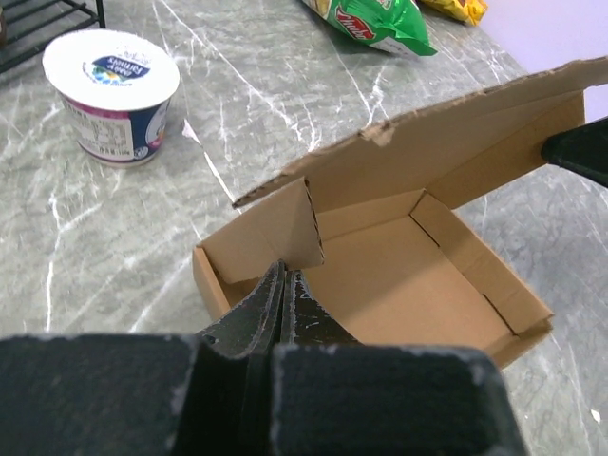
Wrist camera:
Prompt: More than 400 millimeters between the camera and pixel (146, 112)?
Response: nope

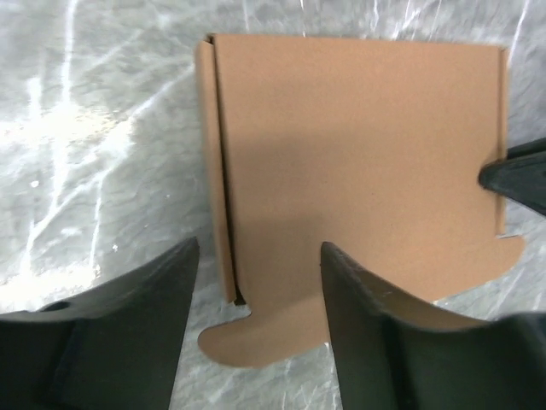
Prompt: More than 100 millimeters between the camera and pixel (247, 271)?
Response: yep

